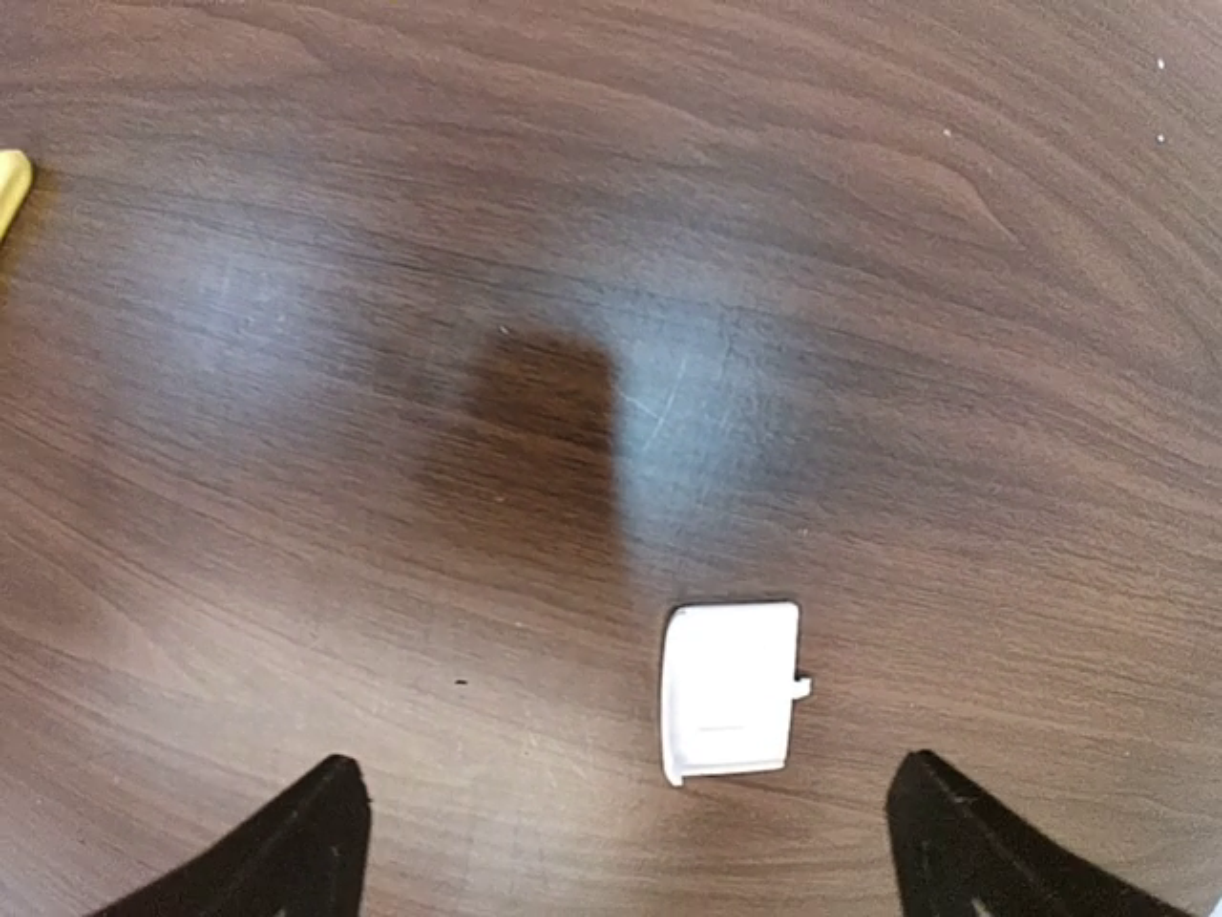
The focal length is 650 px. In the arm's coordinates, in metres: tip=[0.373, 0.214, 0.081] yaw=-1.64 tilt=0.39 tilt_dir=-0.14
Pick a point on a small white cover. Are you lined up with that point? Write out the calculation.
Small white cover: pixel (732, 688)
Going straight down, the gripper lands at: (623, 661)
Gap right in the picture ≈ 0.028 m
Gap up in the picture ≈ -0.008 m
Picture right, in the arm's axes = (cos(yaw), sin(yaw)) = (cos(-1.64), sin(-1.64)) = (-0.069, -0.998)
Picture up, in the arm's axes = (-sin(yaw), cos(yaw)) = (0.998, -0.069)
Move = gap right × picture right + gap up × picture up = 0.028 × (-0.069, -0.998) + (-0.008) × (0.998, -0.069) = (-0.010, -0.027) m
New position = tip + move = (0.373, 0.214) + (-0.010, -0.027) = (0.363, 0.187) m
Length of the move = √((-0.010)² + (-0.027)²) = 0.029 m
Lined up (within 0.02 m)? 0.029 ≥ 0.02, so no
